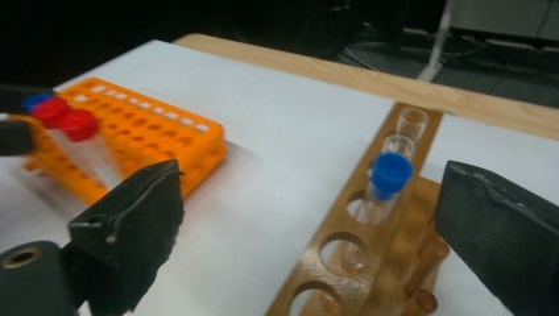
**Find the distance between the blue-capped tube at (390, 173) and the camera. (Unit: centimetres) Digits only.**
12.3

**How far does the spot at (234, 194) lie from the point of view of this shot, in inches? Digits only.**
11.0

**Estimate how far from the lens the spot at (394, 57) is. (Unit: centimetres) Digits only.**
173.1

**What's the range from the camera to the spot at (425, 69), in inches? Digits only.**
60.1

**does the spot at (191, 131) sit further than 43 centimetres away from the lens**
no

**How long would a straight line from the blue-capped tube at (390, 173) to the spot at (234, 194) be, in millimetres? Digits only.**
183

